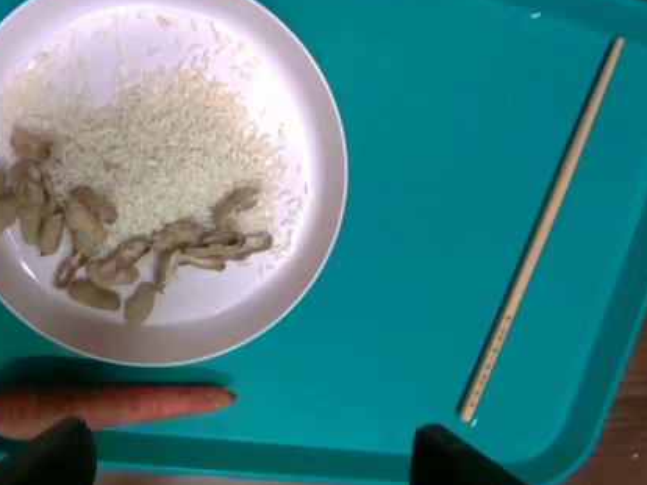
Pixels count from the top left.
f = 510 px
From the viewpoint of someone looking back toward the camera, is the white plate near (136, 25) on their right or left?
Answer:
right
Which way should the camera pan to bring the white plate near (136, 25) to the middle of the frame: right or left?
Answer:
left
